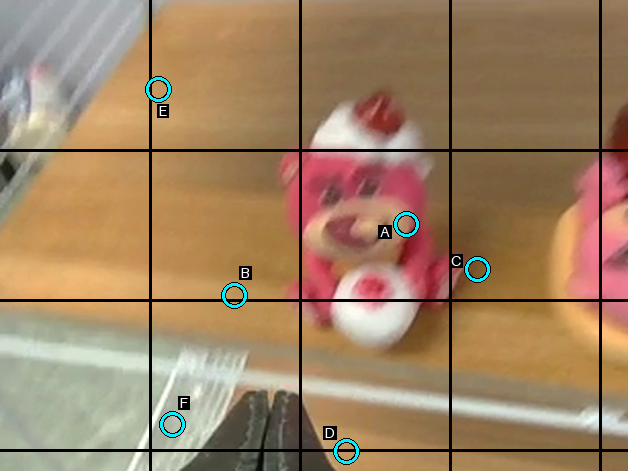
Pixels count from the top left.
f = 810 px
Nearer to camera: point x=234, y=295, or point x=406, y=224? Point x=406, y=224, by the look of it.
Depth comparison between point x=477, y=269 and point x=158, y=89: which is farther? Point x=158, y=89 sits farther back.
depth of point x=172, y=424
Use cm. It's about 52.6 cm away.
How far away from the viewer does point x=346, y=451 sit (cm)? Estimated at 47.3 cm.
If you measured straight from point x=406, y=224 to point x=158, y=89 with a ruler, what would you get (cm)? Roughly 17.4 cm.
